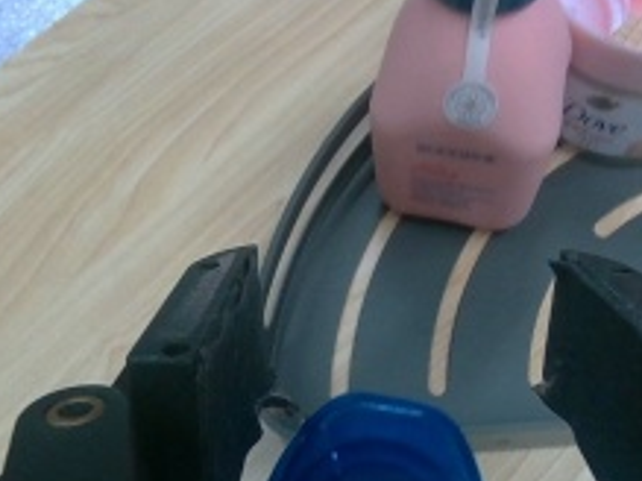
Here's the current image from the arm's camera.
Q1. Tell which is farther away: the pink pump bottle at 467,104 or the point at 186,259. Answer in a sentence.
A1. Comparing the point at 186,259 and the pink pump bottle at 467,104, the more distant object is the point at 186,259.

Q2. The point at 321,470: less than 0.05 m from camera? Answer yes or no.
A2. no

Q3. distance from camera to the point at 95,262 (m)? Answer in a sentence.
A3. Relative to the camera, the point at 95,262 sits at a depth of 0.305 m.

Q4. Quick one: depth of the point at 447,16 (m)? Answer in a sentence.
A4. Relative to the camera, the point at 447,16 sits at a depth of 0.201 m.

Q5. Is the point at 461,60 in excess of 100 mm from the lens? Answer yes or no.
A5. yes

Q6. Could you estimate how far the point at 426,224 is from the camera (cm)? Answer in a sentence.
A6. The point at 426,224 lies at roughly 29.1 cm from the camera.

